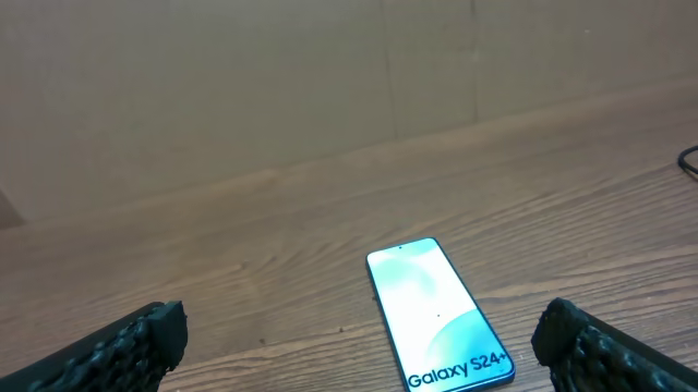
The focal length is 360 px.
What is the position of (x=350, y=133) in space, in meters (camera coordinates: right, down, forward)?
(0.001, -0.111, 0.619)

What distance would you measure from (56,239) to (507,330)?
64.0cm

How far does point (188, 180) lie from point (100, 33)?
0.25m

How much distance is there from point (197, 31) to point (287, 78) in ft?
0.47

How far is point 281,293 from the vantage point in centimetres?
34.9

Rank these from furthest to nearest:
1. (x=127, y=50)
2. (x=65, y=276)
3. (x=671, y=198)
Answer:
(x=127, y=50) > (x=65, y=276) > (x=671, y=198)

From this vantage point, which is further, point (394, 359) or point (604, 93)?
point (604, 93)

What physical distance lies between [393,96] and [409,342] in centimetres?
43.7

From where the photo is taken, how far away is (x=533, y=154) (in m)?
0.50

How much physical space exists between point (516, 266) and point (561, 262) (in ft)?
0.13

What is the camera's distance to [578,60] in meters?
0.61

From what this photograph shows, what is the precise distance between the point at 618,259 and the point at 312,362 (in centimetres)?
27.7

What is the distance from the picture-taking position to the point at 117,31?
1.653 feet

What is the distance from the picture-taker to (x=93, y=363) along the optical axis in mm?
67

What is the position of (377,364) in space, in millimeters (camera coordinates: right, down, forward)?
(21, 126, 266)

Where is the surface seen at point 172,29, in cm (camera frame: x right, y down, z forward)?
(-25.9, -24.4, 51.3)

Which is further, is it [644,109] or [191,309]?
[644,109]

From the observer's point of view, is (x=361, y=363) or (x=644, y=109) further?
(x=644, y=109)

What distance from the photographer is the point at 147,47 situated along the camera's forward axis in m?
0.52

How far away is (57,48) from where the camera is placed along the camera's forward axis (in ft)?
1.65

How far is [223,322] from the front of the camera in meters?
0.33

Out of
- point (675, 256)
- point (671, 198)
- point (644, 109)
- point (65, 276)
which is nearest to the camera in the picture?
point (675, 256)

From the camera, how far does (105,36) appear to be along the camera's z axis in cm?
50.5
